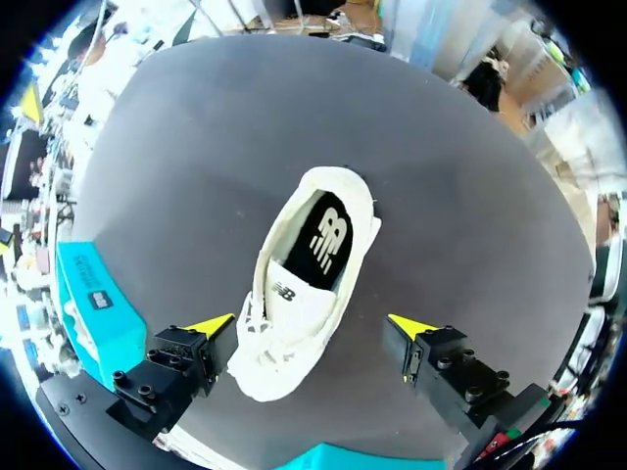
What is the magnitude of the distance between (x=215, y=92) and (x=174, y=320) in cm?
40.8

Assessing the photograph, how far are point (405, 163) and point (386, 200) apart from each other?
5.6 cm

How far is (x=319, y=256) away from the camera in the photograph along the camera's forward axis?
20.2 centimetres

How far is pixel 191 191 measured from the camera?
0.273m

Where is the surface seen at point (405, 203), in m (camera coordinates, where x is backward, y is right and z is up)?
(-0.227, 0.111, 0.044)

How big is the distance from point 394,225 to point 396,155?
9.0 cm

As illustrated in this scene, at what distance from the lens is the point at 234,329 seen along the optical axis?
9.7 cm

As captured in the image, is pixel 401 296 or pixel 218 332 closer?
pixel 218 332

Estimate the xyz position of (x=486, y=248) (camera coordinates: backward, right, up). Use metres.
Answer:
(-0.208, 0.238, -0.011)

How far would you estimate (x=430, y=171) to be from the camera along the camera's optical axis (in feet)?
0.726

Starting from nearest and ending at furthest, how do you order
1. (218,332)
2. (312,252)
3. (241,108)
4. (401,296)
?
(218,332) → (312,252) → (401,296) → (241,108)

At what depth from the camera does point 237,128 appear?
26.2 centimetres

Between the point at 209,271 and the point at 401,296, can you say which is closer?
the point at 401,296

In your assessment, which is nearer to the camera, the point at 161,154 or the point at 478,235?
the point at 478,235

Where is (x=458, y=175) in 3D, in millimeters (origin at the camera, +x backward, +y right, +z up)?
(-215, 193, 85)

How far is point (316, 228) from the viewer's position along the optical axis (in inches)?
8.03

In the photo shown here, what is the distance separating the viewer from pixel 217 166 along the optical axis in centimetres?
26.6

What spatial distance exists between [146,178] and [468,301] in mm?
575

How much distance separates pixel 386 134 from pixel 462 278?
0.212 m

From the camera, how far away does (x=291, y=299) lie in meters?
0.148

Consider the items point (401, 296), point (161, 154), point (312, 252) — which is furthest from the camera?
point (161, 154)

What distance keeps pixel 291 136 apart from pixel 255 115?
7.4 centimetres

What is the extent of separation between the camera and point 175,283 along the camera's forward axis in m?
0.278
